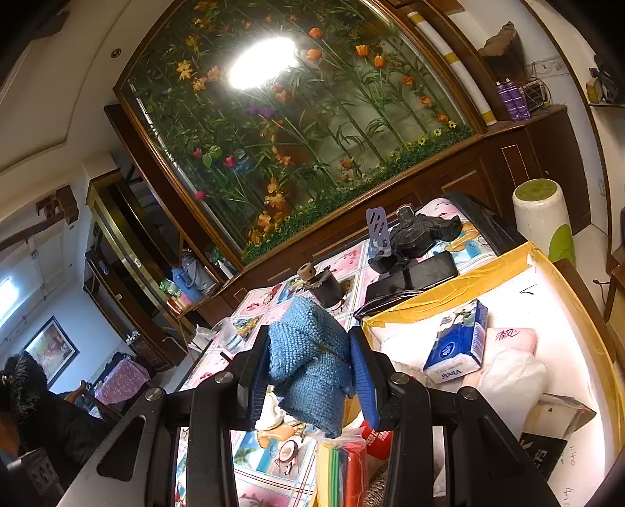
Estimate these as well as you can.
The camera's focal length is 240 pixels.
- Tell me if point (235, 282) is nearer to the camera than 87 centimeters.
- no
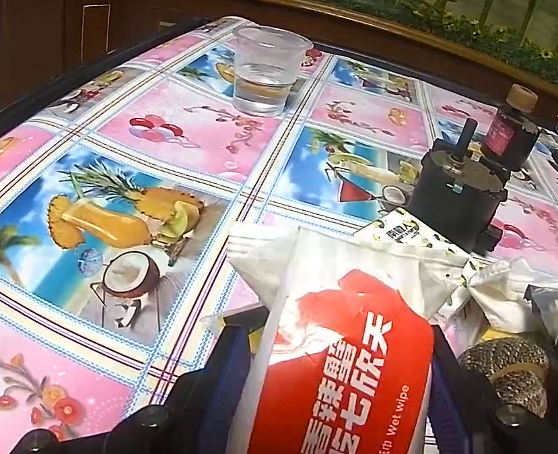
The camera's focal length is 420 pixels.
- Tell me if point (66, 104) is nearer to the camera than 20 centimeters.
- no
